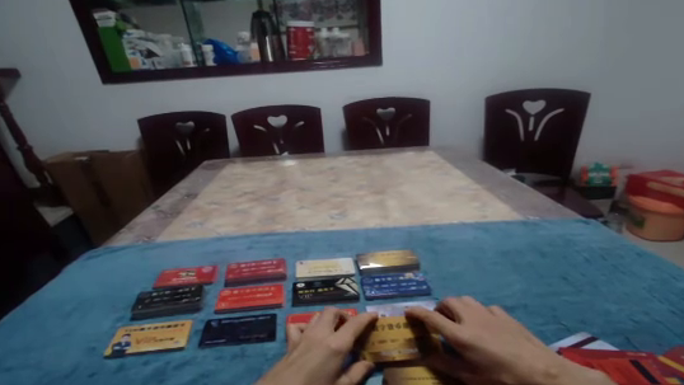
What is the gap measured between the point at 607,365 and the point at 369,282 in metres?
0.276

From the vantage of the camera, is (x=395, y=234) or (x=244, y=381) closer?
(x=244, y=381)

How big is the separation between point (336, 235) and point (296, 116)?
133.4cm

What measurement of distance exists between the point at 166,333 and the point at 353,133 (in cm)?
161.1

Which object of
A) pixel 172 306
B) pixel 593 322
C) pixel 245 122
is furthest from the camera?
pixel 245 122

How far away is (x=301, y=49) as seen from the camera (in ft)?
6.147

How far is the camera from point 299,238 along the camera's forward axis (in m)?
0.716

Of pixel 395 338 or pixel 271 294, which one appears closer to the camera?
pixel 395 338

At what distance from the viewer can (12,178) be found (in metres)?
1.756

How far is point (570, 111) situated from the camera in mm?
1792

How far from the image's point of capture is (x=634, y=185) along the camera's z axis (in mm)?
2120

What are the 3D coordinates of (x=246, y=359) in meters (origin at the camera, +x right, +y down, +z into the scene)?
(-0.103, 0.237, 0.409)

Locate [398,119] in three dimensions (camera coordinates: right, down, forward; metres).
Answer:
(0.261, -0.454, 1.925)

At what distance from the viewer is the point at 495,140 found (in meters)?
1.915

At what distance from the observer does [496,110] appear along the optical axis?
191.7cm

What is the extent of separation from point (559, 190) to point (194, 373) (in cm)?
194.4

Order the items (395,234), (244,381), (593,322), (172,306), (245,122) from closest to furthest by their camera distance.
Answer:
(244,381) → (593,322) → (172,306) → (395,234) → (245,122)

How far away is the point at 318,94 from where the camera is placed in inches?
74.13

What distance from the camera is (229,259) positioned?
644mm

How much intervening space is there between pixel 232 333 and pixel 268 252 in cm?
22.6

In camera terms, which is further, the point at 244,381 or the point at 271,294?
the point at 271,294

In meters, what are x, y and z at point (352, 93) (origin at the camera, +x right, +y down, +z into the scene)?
(0.041, -0.600, 1.881)

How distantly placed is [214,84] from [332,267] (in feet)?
5.599
